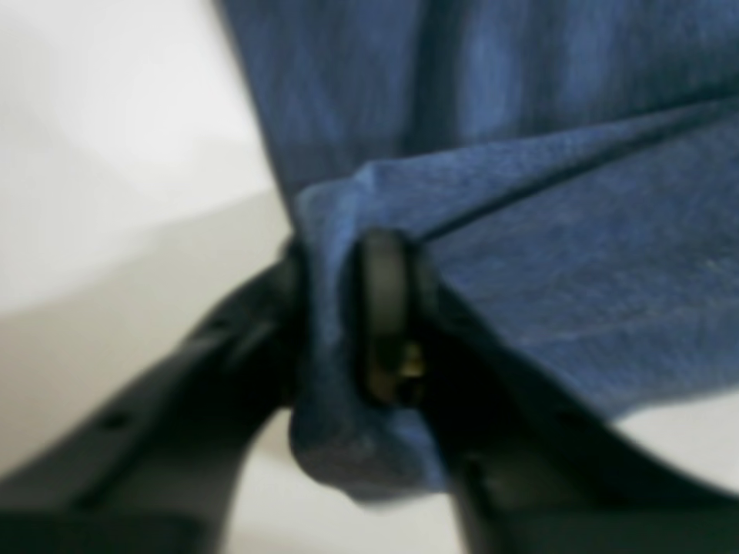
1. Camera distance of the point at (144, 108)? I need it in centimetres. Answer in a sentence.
It's about 14.8 cm away.
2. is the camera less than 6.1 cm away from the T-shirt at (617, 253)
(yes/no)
no
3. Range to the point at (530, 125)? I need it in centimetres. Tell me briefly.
Somewhere near 15.0 cm.
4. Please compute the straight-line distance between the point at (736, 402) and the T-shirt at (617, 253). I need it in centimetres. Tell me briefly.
Roughly 9.4 cm.
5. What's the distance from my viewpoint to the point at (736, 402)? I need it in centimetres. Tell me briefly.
About 17.9 cm from the camera.
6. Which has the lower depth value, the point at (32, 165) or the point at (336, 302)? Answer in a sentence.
I'd say the point at (336, 302).
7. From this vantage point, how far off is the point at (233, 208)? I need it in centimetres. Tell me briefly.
Depth: 15.7 cm.
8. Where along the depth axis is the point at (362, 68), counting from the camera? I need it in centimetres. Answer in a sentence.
The depth is 14.6 cm.
